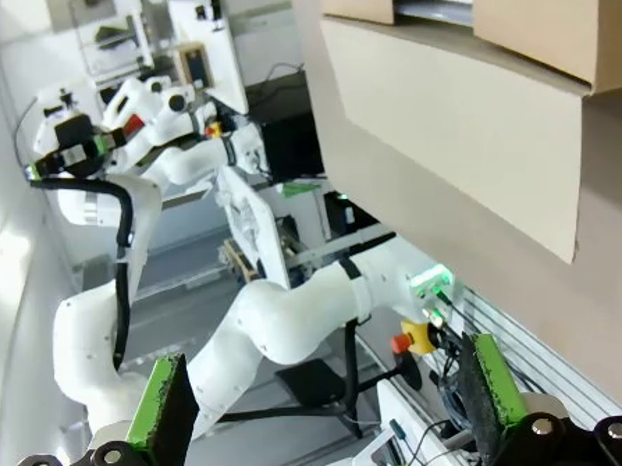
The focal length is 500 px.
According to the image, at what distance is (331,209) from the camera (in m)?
2.443

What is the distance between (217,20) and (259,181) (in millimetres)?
814

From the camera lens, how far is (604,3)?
0.208 metres

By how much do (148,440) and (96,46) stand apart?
5.671m

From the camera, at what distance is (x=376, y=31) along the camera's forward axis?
0.419 m

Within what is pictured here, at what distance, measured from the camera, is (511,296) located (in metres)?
0.551

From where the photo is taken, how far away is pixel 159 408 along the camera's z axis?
0.116 meters

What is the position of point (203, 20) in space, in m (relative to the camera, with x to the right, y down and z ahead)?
(-0.415, -0.832, 1.827)

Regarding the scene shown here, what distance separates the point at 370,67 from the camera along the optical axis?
1.502ft

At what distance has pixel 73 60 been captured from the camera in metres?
4.810

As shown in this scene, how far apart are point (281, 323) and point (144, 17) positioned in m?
5.132

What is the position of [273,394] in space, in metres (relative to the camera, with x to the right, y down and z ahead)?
(-0.317, 1.368, 4.137)

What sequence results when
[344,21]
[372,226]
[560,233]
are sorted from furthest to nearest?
1. [372,226]
2. [344,21]
3. [560,233]

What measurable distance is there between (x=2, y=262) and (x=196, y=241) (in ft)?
9.267

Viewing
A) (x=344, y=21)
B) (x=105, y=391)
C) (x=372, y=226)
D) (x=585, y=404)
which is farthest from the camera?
(x=372, y=226)

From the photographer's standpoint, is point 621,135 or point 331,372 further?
point 331,372

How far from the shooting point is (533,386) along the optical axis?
0.789m

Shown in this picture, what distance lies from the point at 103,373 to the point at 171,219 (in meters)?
5.085

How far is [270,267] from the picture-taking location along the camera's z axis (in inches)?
89.06

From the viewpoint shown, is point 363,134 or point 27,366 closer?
point 363,134

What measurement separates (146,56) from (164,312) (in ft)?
9.104

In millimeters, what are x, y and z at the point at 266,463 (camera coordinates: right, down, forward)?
(-365, 1911, 3883)

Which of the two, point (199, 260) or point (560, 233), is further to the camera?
point (199, 260)
